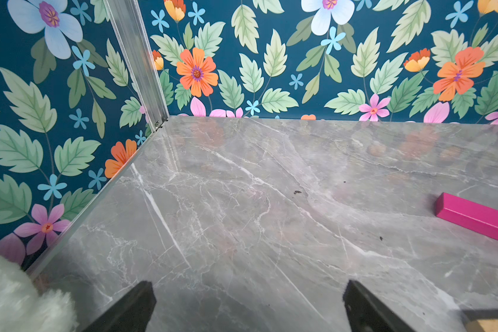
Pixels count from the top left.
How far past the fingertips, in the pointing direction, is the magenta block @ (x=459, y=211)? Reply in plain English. I'd say 11.7 centimeters.
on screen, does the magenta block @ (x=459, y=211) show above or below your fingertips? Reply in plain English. The magenta block @ (x=459, y=211) appears above the fingertips in the camera image.
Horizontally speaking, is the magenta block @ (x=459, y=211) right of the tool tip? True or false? True
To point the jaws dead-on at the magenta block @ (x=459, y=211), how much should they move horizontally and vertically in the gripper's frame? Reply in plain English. Move the gripper 22.8 centimeters to the right and 4.1 centimeters down.
